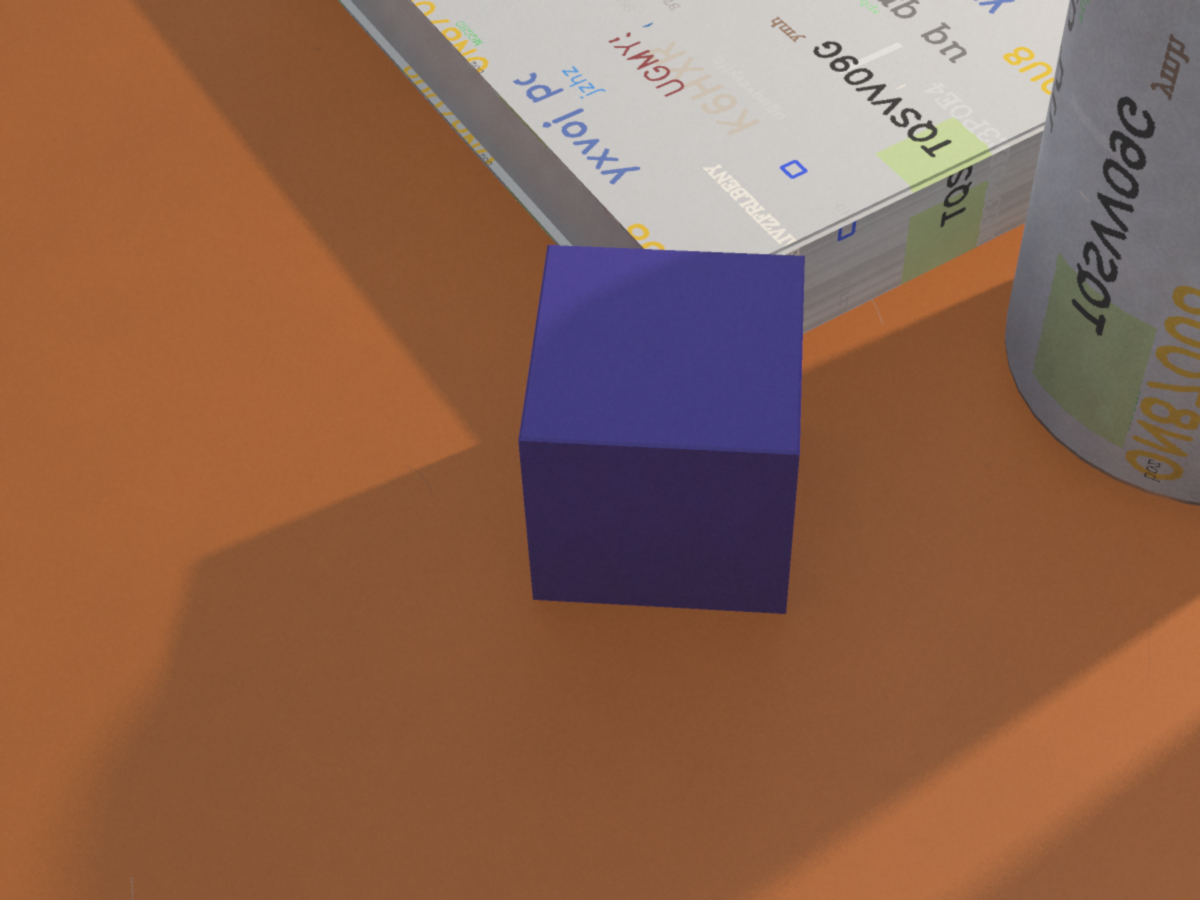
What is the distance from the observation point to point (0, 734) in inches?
12.41

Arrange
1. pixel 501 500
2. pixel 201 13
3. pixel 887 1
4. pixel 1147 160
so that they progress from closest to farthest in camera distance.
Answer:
pixel 1147 160 → pixel 501 500 → pixel 887 1 → pixel 201 13

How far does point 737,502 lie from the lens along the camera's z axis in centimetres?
30.3

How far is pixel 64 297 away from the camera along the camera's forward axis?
0.380 meters

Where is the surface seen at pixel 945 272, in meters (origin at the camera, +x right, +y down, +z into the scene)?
(0.069, -0.035, 0.378)

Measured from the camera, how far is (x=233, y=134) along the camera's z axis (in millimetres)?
411

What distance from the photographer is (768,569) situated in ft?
1.039

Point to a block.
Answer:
[664,428]

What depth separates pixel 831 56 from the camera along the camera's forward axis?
38.2cm

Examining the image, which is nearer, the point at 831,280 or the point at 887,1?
the point at 831,280

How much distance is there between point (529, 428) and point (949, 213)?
115 millimetres

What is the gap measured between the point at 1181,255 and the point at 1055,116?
0.112ft

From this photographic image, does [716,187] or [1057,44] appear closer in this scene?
[716,187]

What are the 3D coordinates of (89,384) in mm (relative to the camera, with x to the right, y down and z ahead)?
(-98, -13, 365)

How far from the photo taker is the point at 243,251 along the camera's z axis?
38.7 centimetres

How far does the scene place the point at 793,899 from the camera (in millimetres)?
293

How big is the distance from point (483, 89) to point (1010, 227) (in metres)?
0.111

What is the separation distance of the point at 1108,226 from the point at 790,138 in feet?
0.265
